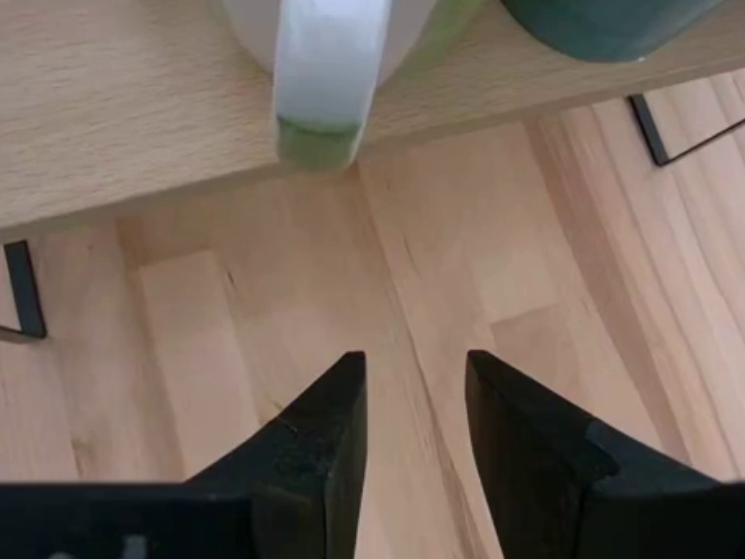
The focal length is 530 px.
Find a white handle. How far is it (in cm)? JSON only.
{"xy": [334, 12], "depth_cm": 7.3}
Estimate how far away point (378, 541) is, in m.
0.276
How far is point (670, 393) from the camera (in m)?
0.315
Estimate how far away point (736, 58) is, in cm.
19.5
